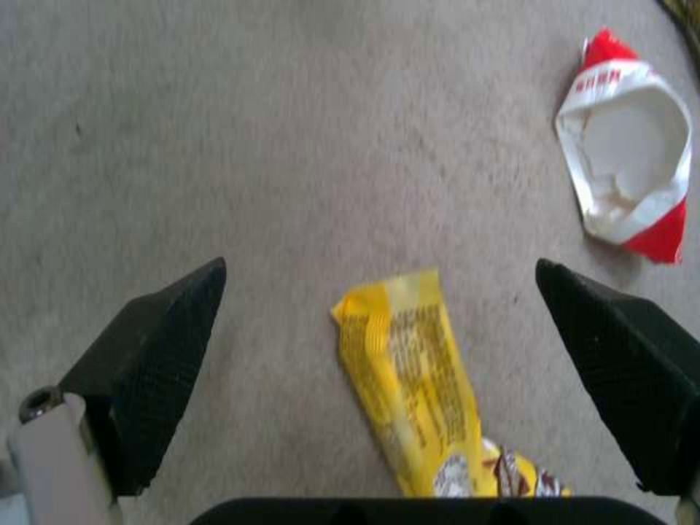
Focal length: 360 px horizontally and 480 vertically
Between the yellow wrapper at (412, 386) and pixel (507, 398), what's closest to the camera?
yellow wrapper at (412, 386)
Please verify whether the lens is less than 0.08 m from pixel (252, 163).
No
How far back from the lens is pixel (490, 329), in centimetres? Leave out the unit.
23.1
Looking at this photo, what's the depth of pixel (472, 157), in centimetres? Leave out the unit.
23.8
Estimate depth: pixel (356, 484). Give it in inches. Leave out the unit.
7.1
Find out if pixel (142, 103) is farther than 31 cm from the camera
No
